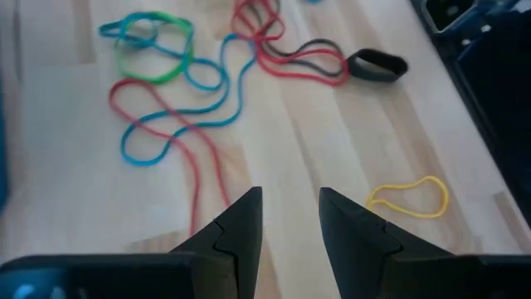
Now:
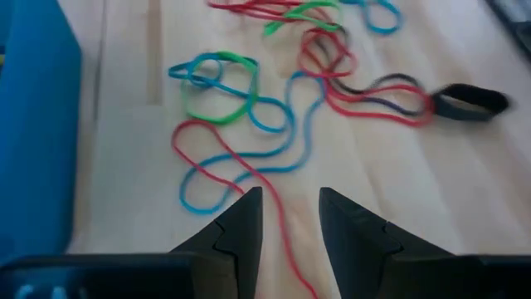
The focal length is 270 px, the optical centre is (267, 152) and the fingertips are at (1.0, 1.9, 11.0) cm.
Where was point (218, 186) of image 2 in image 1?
[158, 140]
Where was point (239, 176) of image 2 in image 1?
[177, 130]
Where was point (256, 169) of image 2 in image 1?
[193, 124]
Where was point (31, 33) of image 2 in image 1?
out of view
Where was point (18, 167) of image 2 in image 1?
out of view
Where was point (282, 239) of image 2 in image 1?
[220, 188]
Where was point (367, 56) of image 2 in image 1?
[295, 21]
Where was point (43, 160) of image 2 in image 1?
out of view
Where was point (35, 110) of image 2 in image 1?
out of view
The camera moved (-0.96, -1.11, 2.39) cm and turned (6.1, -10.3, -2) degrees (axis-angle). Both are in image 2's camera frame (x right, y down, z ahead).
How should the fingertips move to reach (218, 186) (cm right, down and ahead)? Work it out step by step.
Same point in image 1: (158, 140)
Lens distortion: small
With the camera's turn undone = (158, 140) rotated by (-6.1, 10.3, 2) degrees = (211, 166)
Disparity in y = 166 - 186 = -20 px
Pixels from centre = 166 - 152 = 14 px
Depth = (focal length · move down - pixels from centre · move ahead) / disparity = (270 · (-1.11) - 14 · 2.39) / (-20) = (-299.7 - 33.46) / (-20) = -333.16 / (-20) = 16.7 cm
Right of the camera = (x - centre x) · depth / focal length = (218 - 267) · 16.7 / 270 = -3.0 cm
Down from the camera = (y - centre y) · depth / focal length = (186 - 152) · 16.7 / 270 = 2.1 cm
From the fingertips = (right, down, depth) - fingertips = (-3.0, 2.1, 16.7) - (1.0, 1.9, 11.0) = (-4.0, 0.2, 5.7) cm
Between the fingers? no
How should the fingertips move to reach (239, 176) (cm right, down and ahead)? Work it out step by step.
Same point in image 1: (177, 130)
Lens distortion: small
With the camera's turn undone = (177, 130) rotated by (-6.1, 10.3, 2) degrees = (229, 157)
Disparity in y = 157 - 176 = -19 px
Pixels from centre = 157 - 152 = 5 px
Depth = (focal length · move down - pixels from centre · move ahead) / disparity = (270 · (-1.11) - 5 · 2.39) / (-19) = (-299.7 - 11.95) / (-19) = -311.65 / (-19) = 16.4 cm
Right of the camera = (x - centre x) · depth / focal length = (239 - 267) · 16.4 / 270 = -1.7 cm
Down from the camera = (y - centre y) · depth / focal length = (176 - 152) · 16.4 / 270 = 1.5 cm
From the fingertips = (right, down, depth) - fingertips = (-1.7, 1.5, 16.4) - (1.0, 1.9, 11.0) = (-2.7, -0.4, 5.4) cm
Between the fingers? no
